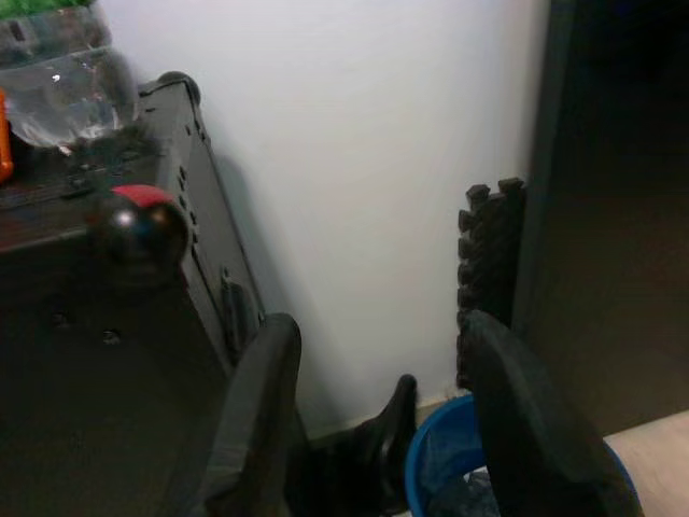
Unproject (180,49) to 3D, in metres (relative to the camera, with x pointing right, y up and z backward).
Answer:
(-0.176, 0.220, -0.461)

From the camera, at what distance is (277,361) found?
8.7cm

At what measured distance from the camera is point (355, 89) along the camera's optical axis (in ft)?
1.754

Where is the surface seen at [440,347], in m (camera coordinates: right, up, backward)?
(0.182, -0.175, -0.860)

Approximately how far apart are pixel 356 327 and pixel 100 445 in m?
0.563

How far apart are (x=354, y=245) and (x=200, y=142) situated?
0.314 metres

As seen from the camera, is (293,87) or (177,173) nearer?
(177,173)

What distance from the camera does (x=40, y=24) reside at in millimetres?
253

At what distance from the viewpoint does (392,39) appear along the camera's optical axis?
51.2 centimetres

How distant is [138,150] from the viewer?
260mm

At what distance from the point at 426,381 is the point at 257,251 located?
48.1 centimetres

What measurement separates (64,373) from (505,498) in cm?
19.6

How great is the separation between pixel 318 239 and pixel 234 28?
11.57 inches

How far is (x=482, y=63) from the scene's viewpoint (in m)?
0.560

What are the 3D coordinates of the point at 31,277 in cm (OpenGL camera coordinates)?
(-12.3, -0.8, -17.1)

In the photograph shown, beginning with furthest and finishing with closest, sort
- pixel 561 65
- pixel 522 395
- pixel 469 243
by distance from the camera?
1. pixel 469 243
2. pixel 561 65
3. pixel 522 395

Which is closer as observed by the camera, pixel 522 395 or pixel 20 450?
pixel 522 395

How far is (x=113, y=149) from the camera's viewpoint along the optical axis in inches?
10.47

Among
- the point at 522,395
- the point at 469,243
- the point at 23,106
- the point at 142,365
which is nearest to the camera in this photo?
the point at 522,395

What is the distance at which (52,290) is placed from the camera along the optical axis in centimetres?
17.5

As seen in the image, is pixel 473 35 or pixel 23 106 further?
pixel 473 35

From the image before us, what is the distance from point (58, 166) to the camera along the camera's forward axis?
24.8cm

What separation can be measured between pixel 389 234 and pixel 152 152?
455mm
